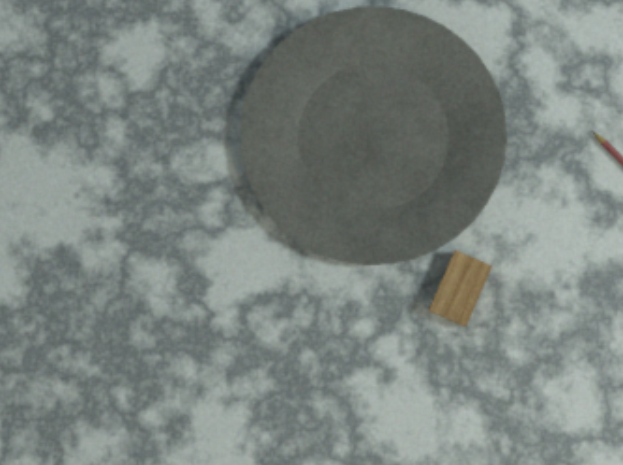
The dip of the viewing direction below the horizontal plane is 81°.
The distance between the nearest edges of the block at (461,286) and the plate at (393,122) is 0.9 cm.
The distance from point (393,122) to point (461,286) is 16.5 cm.
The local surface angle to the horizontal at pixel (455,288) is 0°.
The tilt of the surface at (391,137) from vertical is 90°.
